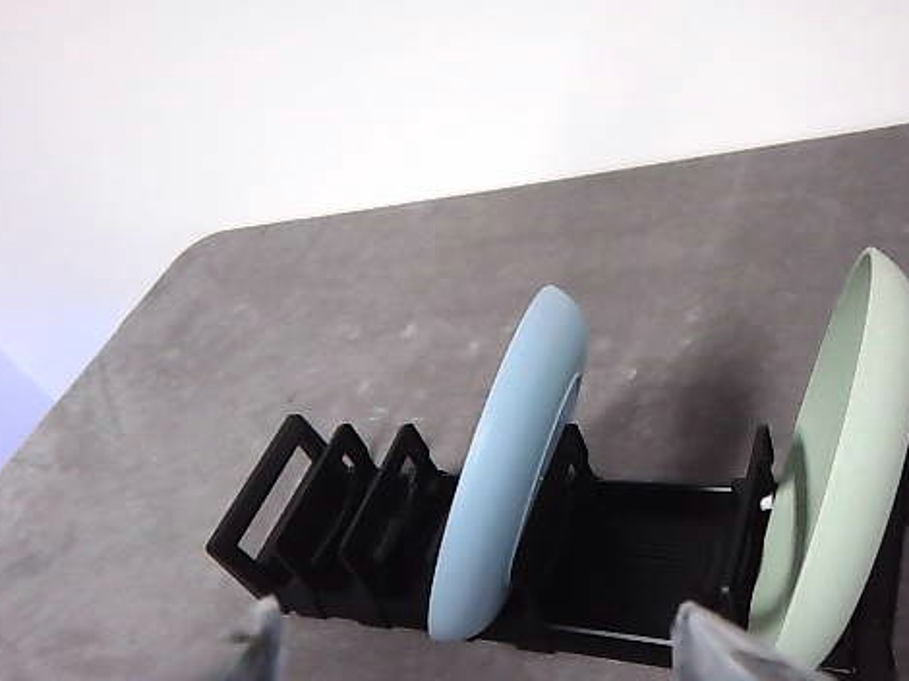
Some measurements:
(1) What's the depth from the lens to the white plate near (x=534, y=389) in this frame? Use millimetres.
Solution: 379
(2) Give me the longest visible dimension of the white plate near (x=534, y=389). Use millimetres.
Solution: 175
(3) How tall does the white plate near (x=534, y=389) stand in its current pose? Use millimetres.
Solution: 183
